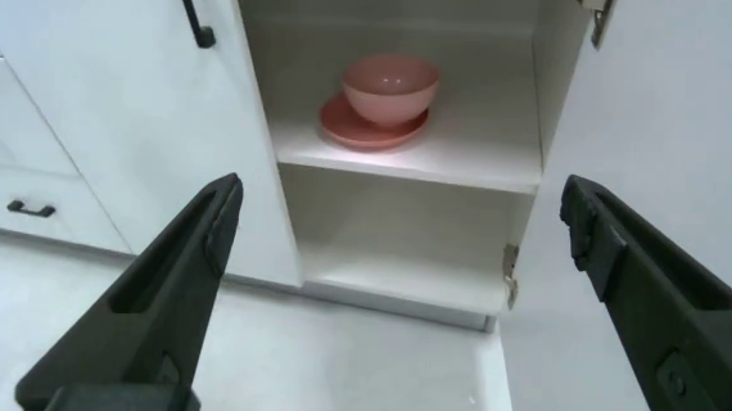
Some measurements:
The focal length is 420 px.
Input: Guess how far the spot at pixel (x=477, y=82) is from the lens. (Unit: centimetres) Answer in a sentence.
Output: The spot at pixel (x=477, y=82) is at a depth of 70.6 centimetres.
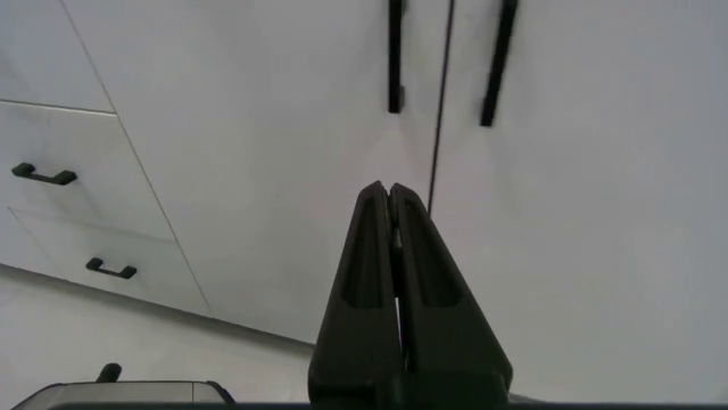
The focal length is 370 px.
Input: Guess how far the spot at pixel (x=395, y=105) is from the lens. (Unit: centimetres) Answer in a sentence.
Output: The spot at pixel (x=395, y=105) is at a depth of 32.7 centimetres.
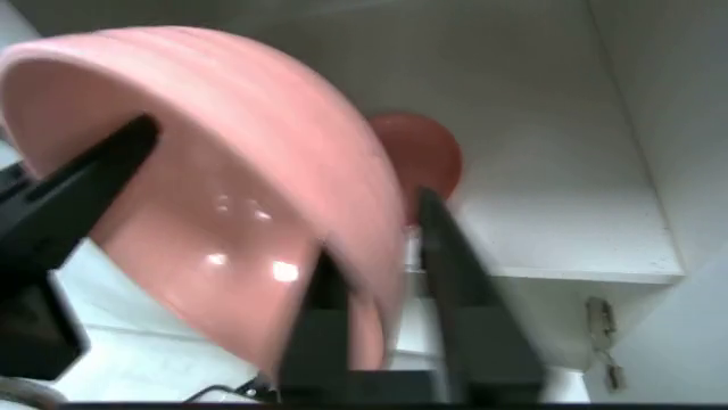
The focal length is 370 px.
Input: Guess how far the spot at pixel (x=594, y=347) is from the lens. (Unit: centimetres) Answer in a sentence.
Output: The spot at pixel (x=594, y=347) is at a depth of 42.8 centimetres.
